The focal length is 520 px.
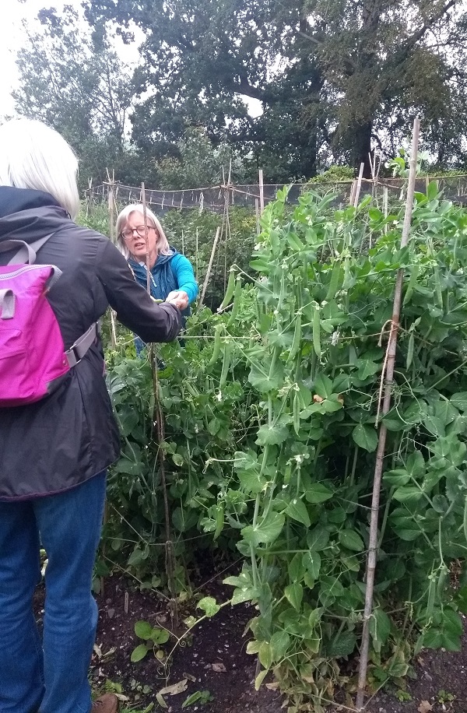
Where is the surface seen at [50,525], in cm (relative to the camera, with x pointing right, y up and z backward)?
(-50, -46, -141)

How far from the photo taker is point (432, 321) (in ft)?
4.46

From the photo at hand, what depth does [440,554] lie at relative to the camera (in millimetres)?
1271

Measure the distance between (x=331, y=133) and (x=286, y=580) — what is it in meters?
20.8

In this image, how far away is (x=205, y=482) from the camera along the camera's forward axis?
208 centimetres

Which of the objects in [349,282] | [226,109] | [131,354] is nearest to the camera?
[349,282]

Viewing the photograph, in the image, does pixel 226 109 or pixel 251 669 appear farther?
pixel 226 109

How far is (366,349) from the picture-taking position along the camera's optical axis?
1.49 meters

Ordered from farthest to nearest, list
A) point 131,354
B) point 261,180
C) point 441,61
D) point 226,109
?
point 226,109
point 441,61
point 261,180
point 131,354

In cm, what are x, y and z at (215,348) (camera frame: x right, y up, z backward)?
(-5, 2, -154)

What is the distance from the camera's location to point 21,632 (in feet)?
5.05

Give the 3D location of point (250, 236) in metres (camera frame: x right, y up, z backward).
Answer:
(0.25, 1.81, -7.78)

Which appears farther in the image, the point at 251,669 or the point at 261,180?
the point at 261,180

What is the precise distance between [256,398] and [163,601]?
971 mm

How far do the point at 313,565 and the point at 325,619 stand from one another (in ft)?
1.20

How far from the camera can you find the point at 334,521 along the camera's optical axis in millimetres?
1548

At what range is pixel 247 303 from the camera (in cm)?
287

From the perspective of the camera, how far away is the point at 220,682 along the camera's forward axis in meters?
1.90

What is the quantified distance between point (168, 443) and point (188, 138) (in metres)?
18.7

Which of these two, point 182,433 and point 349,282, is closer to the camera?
point 349,282

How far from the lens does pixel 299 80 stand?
20938 millimetres

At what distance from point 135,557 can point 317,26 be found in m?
22.0

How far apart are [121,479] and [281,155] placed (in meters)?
21.1
